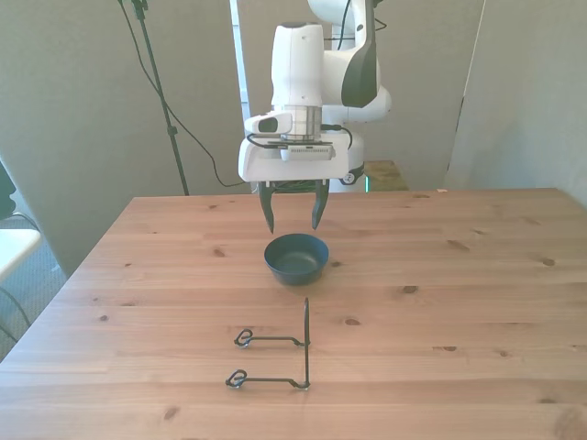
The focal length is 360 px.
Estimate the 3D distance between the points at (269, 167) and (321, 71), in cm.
17.6
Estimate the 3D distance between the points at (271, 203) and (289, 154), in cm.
9.1
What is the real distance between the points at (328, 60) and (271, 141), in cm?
18.2
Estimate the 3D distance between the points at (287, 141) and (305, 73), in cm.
11.0
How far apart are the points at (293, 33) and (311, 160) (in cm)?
20.1
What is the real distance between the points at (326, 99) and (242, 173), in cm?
20.6
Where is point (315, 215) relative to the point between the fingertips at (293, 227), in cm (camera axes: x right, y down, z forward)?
4.3, -2.2, -0.4
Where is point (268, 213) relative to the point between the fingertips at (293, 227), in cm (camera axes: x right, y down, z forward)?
-4.4, -2.7, -3.6
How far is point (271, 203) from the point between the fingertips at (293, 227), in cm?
7.2
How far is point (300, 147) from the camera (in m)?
0.62
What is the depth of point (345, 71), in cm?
61.1
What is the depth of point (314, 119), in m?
0.59
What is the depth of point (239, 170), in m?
0.60
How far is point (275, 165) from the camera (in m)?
0.61
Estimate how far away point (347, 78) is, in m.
0.61
